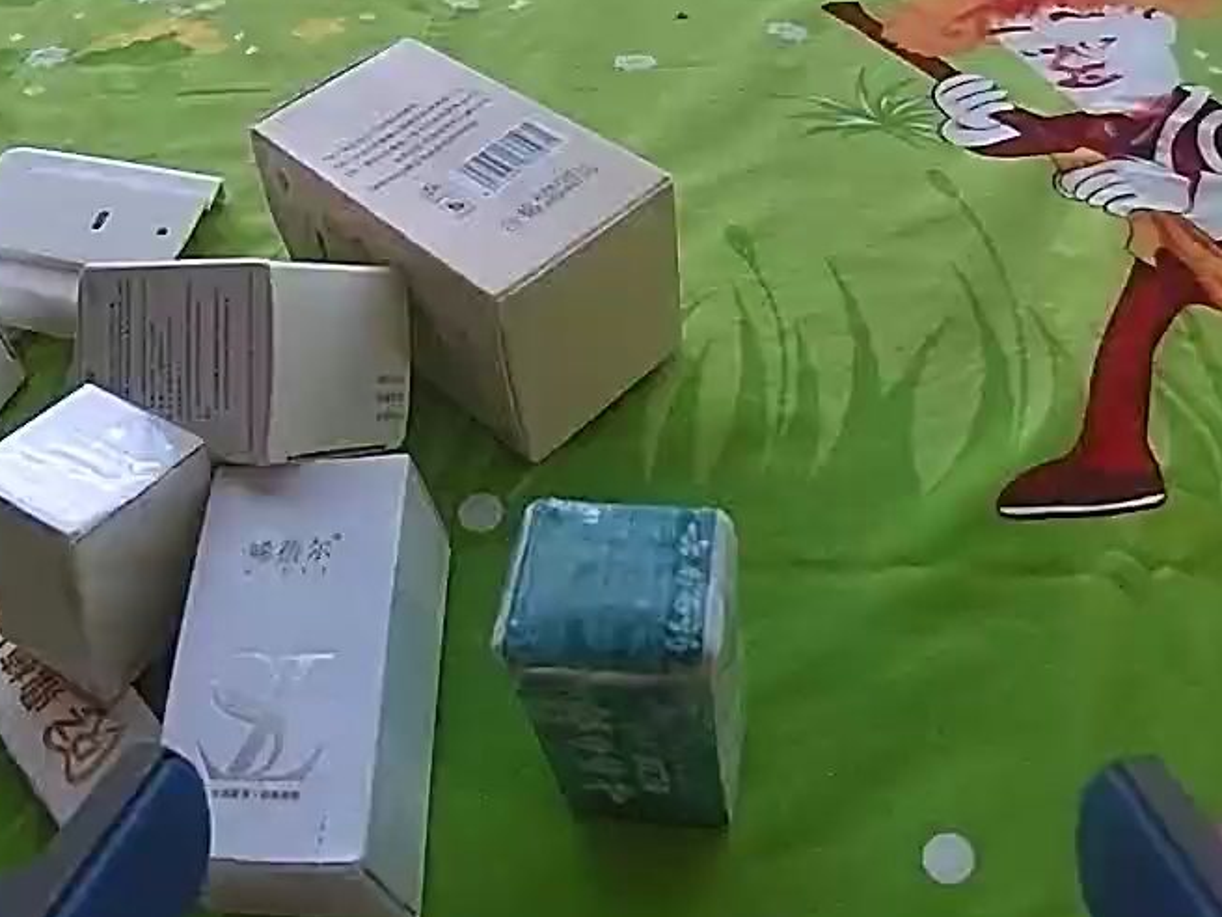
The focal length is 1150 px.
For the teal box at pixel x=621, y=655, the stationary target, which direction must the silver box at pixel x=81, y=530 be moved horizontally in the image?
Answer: right
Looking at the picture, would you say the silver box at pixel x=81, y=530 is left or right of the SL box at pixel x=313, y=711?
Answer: left
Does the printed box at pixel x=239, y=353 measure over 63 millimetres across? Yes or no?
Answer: no
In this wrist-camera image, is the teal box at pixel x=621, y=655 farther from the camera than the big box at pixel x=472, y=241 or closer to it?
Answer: closer
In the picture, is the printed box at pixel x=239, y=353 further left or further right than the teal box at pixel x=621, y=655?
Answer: left
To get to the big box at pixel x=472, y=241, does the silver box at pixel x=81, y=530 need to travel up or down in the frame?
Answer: up
